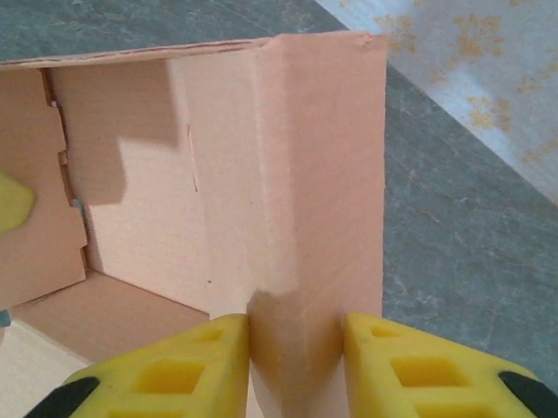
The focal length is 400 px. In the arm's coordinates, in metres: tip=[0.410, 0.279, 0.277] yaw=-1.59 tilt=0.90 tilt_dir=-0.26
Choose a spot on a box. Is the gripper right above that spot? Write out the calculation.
Box: at (269, 172)
Spot straight below the gripper: (295, 329)
Offset right in the picture ≈ -0.014 m
Offset up in the picture ≈ 0.026 m
Picture right, in the arm's axes = (cos(yaw), sin(yaw)) = (cos(-1.59), sin(-1.59)) = (-0.019, -1.000)
Picture up, in the arm's axes = (-sin(yaw), cos(yaw)) = (1.000, -0.019)
Move = offset right × picture right + offset up × picture up = -0.014 × (-0.019, -1.000) + 0.026 × (1.000, -0.019) = (0.026, 0.014) m
Target = tip + move = (0.410, 0.279) + (0.026, 0.014) = (0.436, 0.293) m
Length of the move = √(0.026² + 0.014²) = 0.030 m
Lined up (within 0.02 m)? 0.030 ≥ 0.02, so no
